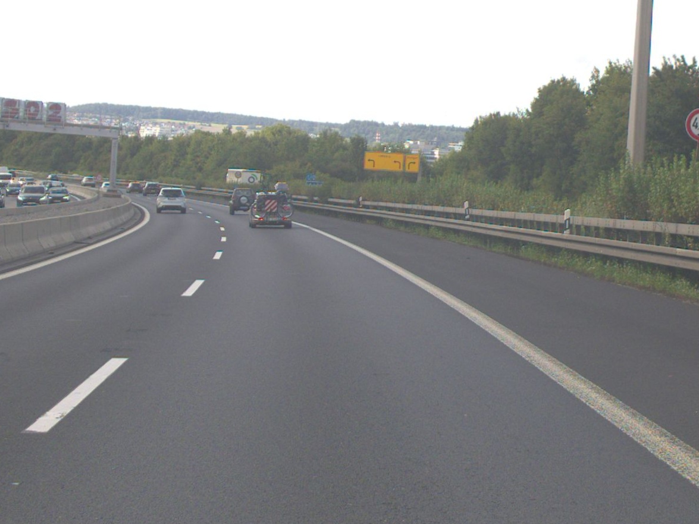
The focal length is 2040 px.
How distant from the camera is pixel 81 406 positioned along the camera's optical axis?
1472cm

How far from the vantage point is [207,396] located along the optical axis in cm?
1543

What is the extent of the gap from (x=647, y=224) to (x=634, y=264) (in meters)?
0.82

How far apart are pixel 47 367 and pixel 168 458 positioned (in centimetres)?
608

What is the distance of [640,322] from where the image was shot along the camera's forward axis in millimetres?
25079

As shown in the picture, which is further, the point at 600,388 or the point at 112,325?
the point at 112,325

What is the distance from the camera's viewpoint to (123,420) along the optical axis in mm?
13862

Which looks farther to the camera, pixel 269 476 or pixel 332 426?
pixel 332 426

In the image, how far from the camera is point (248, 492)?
10.6 metres

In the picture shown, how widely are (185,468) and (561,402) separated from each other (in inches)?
179

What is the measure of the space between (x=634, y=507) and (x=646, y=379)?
723 cm

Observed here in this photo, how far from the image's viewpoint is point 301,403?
15103 millimetres

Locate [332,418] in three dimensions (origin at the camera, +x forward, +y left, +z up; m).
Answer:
(13.97, 0.12, -1.06)

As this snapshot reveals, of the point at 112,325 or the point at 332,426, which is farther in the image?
the point at 112,325

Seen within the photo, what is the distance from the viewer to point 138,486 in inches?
426

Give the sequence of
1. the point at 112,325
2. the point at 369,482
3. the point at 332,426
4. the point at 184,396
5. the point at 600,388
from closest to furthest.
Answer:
1. the point at 369,482
2. the point at 332,426
3. the point at 184,396
4. the point at 600,388
5. the point at 112,325

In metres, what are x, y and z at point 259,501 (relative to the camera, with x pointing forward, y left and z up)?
(10.37, 0.45, -1.21)

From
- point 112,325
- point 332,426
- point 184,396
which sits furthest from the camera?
point 112,325

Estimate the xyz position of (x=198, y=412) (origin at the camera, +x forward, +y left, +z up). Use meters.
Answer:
(14.44, 1.07, -1.05)

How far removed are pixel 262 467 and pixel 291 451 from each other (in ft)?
3.08

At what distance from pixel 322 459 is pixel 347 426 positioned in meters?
1.82

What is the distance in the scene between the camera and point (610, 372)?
1778 cm

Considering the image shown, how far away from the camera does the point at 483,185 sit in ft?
240
